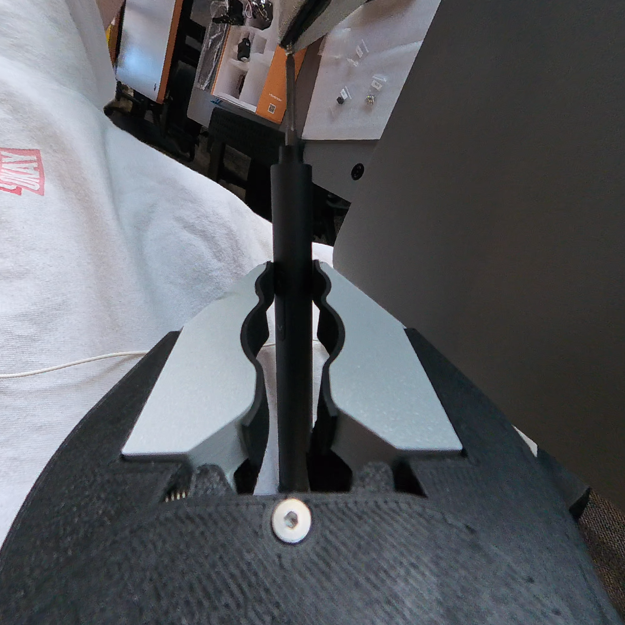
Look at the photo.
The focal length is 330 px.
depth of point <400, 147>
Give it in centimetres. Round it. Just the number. 18
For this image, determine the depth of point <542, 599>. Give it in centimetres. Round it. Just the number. 5
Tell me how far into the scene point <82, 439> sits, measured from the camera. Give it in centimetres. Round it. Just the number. 7
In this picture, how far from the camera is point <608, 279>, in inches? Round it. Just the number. 5
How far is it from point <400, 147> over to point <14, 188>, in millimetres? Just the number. 200
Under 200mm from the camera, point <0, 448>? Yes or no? Yes.
